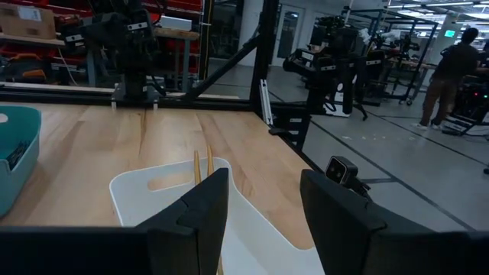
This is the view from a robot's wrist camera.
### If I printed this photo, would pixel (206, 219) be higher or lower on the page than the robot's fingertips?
lower

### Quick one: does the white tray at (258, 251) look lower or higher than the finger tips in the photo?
lower

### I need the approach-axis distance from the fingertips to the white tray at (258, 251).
~5.2 inches

